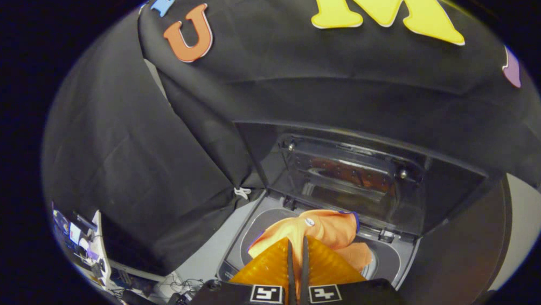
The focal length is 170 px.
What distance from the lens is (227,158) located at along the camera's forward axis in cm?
107.5

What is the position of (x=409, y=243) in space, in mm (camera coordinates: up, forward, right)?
(-195, 201, 255)

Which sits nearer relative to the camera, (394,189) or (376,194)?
(394,189)

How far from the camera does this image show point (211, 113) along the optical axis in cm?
83.7

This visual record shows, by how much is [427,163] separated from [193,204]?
128.2 centimetres

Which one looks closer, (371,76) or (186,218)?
(371,76)

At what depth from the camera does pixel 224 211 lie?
4.243 ft

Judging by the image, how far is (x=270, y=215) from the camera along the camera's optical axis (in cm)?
38.6

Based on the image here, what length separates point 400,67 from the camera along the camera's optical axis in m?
0.287

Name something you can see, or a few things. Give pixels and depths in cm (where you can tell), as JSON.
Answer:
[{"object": "orange garment", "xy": [322, 229]}, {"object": "washing machine", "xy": [230, 258], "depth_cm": 32.3}]

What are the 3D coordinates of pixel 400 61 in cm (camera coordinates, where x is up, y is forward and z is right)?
(27.3, 27.2, 29.5)

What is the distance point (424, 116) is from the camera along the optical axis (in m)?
0.344

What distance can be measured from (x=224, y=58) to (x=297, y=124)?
1.722 feet

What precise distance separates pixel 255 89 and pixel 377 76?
415 millimetres

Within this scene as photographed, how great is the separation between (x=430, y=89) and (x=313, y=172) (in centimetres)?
41.7

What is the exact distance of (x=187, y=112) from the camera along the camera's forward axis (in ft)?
2.784

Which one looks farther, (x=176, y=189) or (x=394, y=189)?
(x=176, y=189)

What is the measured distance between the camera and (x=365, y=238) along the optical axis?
10.12 inches
